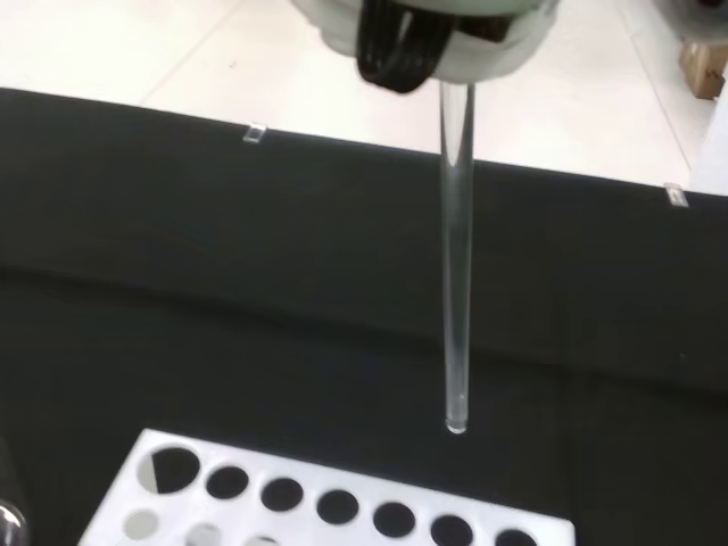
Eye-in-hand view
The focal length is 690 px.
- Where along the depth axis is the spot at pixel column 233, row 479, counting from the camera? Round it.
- 0.37 m
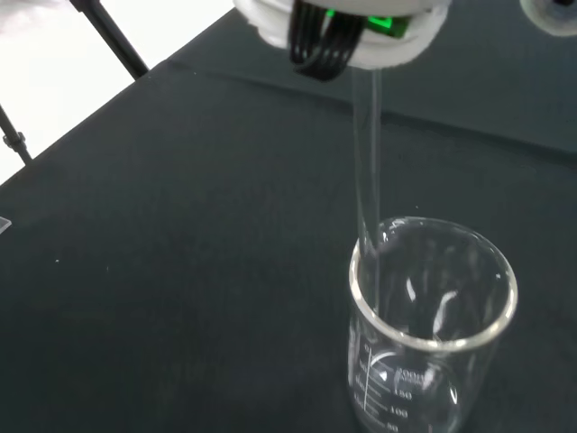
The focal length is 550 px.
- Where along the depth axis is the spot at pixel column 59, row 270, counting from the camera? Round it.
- 0.37 m
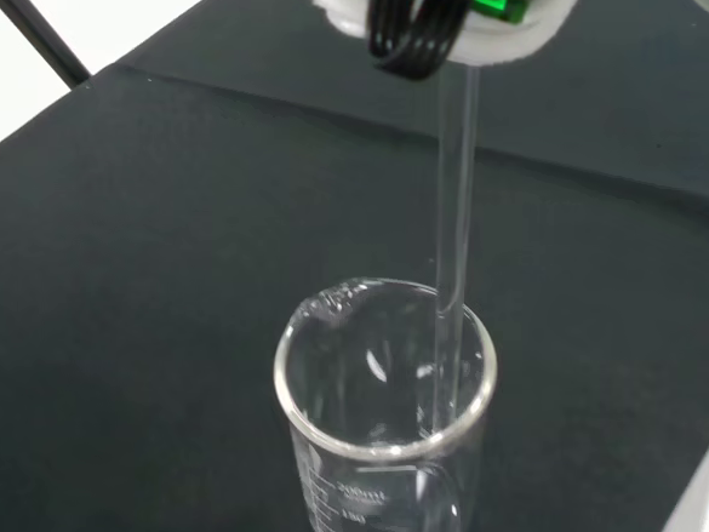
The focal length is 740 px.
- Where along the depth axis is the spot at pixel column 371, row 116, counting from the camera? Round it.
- 0.49 m
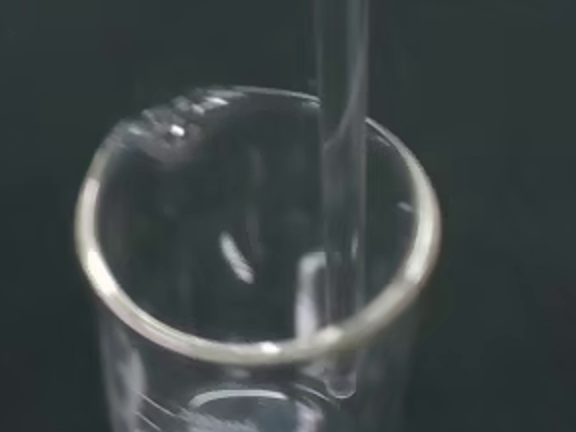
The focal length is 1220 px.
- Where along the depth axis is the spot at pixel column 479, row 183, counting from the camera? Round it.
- 0.37 m
